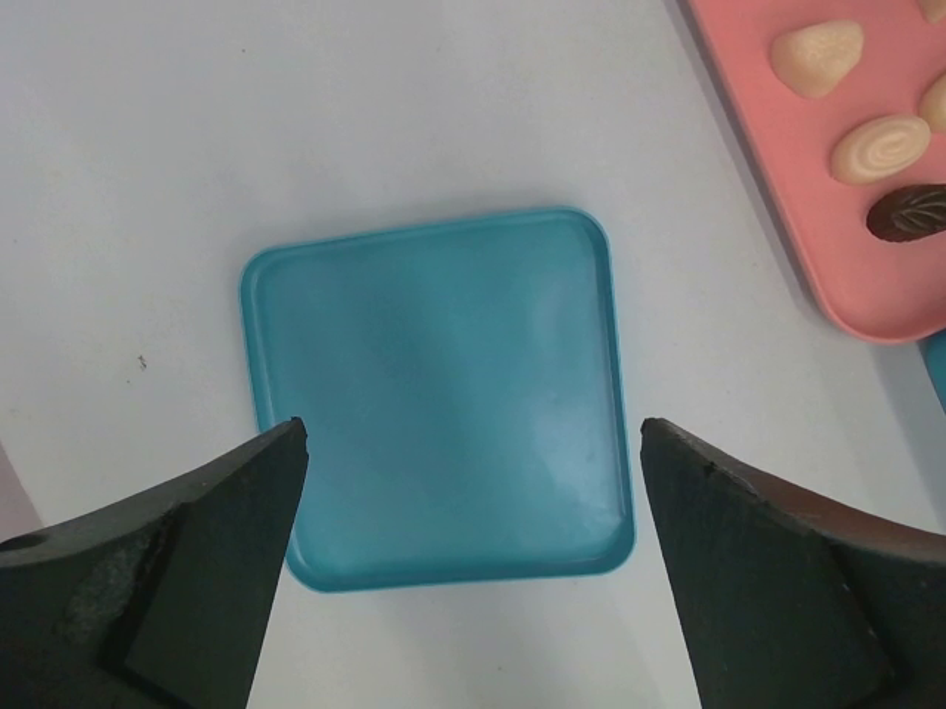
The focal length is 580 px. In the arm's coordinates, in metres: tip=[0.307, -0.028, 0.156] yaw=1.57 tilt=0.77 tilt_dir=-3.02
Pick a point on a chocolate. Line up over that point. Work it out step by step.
Chocolate: at (911, 213)
Going straight down, the gripper lands at: (508, 359)
Offset right in the image: about 0.177 m
Offset up in the image: about 0.067 m
Image right, in the arm's axes = (cos(yaw), sin(yaw)) = (cos(1.57), sin(1.57)) = (0.001, 1.000)
Image up, in the arm's axes = (-sin(yaw), cos(yaw)) = (-1.000, 0.001)
Move = offset right * image right + offset up * image up = 0.177 * (0.001, 1.000) + 0.067 * (-1.000, 0.001) = (-0.067, 0.177) m
New position = tip + move = (0.307, -0.028) + (-0.067, 0.177) = (0.240, 0.149) m
Length of the move = sqrt((-0.067)^2 + 0.177^2) = 0.189 m
Already lined up (within 0.02 m)? 0.189 >= 0.02, so no
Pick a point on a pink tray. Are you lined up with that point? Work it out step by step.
Pink tray: at (881, 288)
Going straight down, the gripper lands at: (508, 359)
Offset right in the image: about 0.175 m
Offset up in the image: about 0.034 m
Image right, in the arm's axes = (cos(yaw), sin(yaw)) = (cos(1.57), sin(1.57)) = (0.001, 1.000)
Image up, in the arm's axes = (-sin(yaw), cos(yaw)) = (-1.000, 0.001)
Move = offset right * image right + offset up * image up = 0.175 * (0.001, 1.000) + 0.034 * (-1.000, 0.001) = (-0.034, 0.175) m
New position = tip + move = (0.307, -0.028) + (-0.034, 0.175) = (0.273, 0.147) m
Length of the move = sqrt((-0.034)^2 + 0.175^2) = 0.178 m
Lined up (within 0.02 m)? 0.178 >= 0.02, so no
